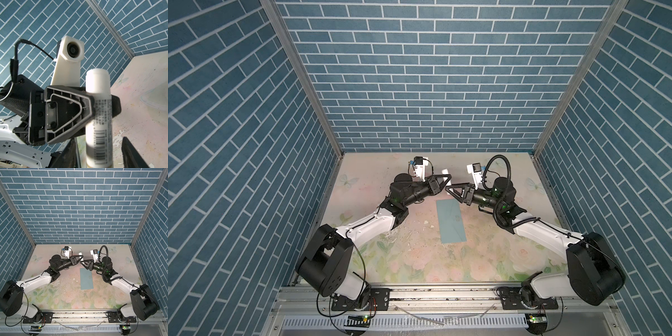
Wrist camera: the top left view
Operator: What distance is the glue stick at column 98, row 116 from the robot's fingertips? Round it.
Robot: 3cm.
